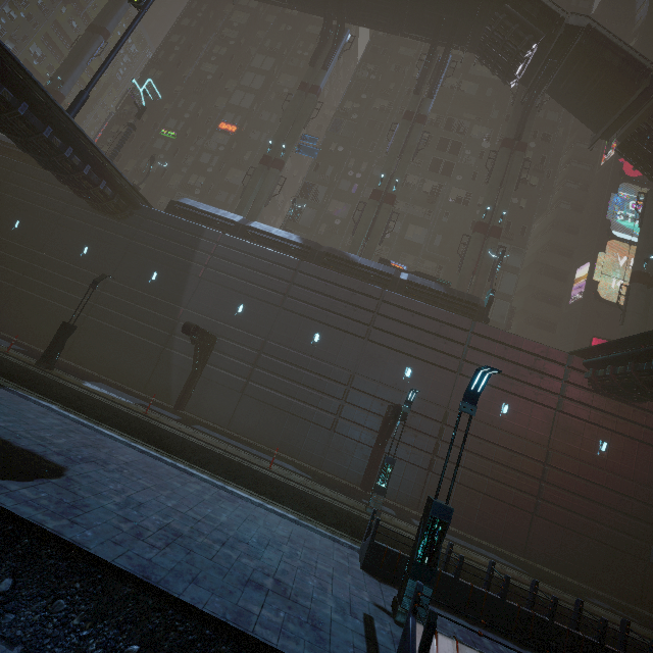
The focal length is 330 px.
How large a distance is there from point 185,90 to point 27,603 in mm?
49050

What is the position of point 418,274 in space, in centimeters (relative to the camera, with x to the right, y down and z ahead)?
(738, -412, 2608)

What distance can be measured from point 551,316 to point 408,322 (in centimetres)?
2262

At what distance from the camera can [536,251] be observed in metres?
39.0

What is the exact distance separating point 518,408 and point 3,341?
3077 centimetres

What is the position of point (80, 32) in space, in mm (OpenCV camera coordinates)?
(-44385, -53023, 58812)

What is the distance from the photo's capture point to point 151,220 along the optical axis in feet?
77.6

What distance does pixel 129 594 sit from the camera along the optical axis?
5027mm

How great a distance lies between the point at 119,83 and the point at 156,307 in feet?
249

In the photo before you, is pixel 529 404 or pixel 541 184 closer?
pixel 529 404

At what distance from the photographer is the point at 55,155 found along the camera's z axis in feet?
58.1

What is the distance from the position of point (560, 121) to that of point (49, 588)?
164 ft

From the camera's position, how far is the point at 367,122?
128ft

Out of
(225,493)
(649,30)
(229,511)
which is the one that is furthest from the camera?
(649,30)

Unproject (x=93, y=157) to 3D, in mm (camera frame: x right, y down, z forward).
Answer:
(-13679, -9907, 19156)

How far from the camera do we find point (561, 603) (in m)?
12.4

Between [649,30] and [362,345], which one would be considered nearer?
[362,345]

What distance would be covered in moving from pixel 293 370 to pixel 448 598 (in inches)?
545

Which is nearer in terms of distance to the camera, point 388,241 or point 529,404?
point 529,404

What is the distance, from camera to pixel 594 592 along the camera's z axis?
16.3m

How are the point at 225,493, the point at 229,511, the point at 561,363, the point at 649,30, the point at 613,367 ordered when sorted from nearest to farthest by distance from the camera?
the point at 229,511
the point at 225,493
the point at 613,367
the point at 561,363
the point at 649,30

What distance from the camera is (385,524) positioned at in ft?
43.8

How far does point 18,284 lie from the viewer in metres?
22.7
